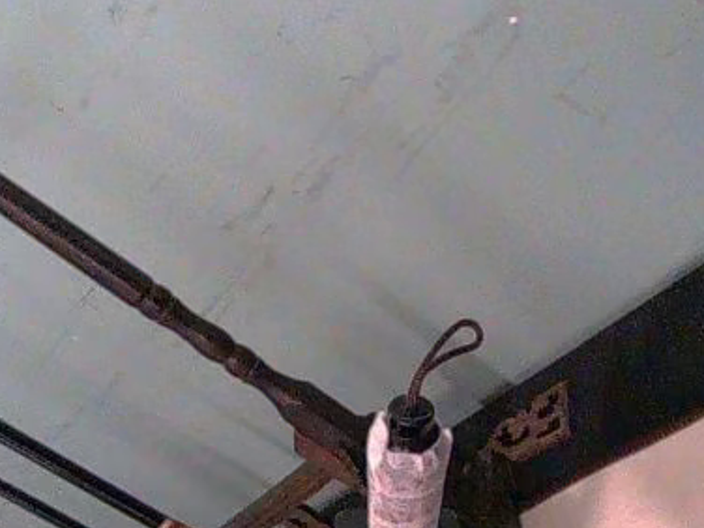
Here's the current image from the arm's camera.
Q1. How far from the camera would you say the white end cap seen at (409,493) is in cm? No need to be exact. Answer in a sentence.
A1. The camera is 14 cm from the white end cap seen at (409,493).

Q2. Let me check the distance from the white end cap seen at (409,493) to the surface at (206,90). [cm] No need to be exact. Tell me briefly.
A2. About 26 cm apart.

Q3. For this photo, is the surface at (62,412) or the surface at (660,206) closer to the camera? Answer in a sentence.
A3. The surface at (660,206) is in front.

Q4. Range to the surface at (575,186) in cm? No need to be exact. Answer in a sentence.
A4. The depth is 36 cm.

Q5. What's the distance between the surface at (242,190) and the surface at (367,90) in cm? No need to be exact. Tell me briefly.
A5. Just about 9 cm.

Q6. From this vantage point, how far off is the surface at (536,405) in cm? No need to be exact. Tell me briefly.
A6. 39 cm from the camera.

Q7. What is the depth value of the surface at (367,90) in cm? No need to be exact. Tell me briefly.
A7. Roughly 34 cm from the viewpoint.

